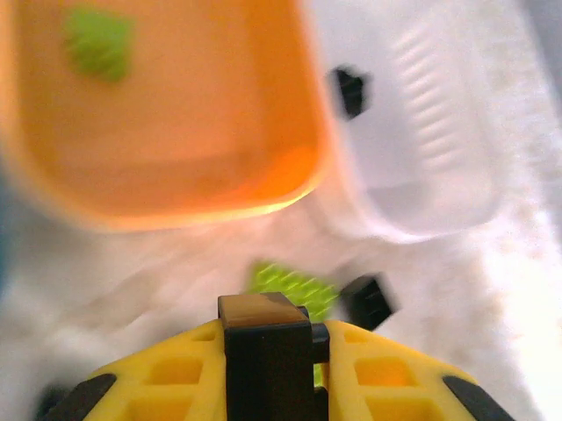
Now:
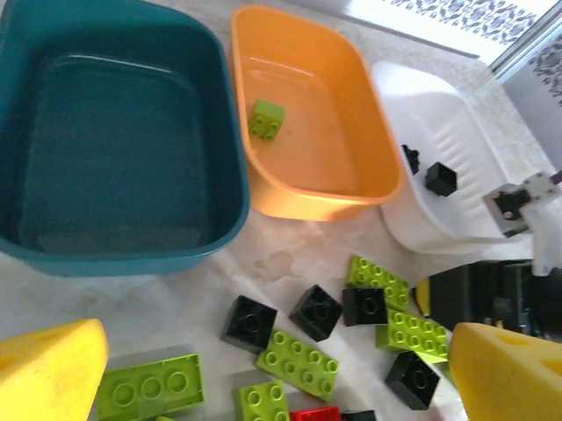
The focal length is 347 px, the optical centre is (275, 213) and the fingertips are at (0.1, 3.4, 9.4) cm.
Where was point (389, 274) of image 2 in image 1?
[310, 282]
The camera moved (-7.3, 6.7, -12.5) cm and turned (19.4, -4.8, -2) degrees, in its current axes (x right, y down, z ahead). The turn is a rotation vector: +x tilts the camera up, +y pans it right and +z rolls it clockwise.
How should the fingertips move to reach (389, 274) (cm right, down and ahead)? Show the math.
Match in image 1: (310, 282)
Lens distortion: small
Without the rotation = (310, 282) rotated by (-19.4, 4.8, 2) degrees = (342, 423)
Disparity in y = 423 − 274 = 149 px
Pixels from centre = 423 − 213 = 210 px
Depth = (focal length × move down − pixels from centre × move ahead) ÷ disparity = (347 × 6.7 − 210 × (-12.5)) ÷ 149 = (2324.9 − (-2625)) ÷ 149 = 4949.9 ÷ 149 = 33.2 cm
Right of the camera = (x − centre x) × depth ÷ focal length = (389 − 275) × 33.2 ÷ 347 = 10.9 cm
Down from the camera = (y − centre y) × depth ÷ focal length = (274 − 213) × 33.2 ÷ 347 = 5.8 cm
From the fingertips = (right, down, depth) − fingertips = (10.9, 5.8, 33.2) − (0.1, 3.4, 9.4) = (10.8, 2.4, 23.8) cm
Between the fingers? no
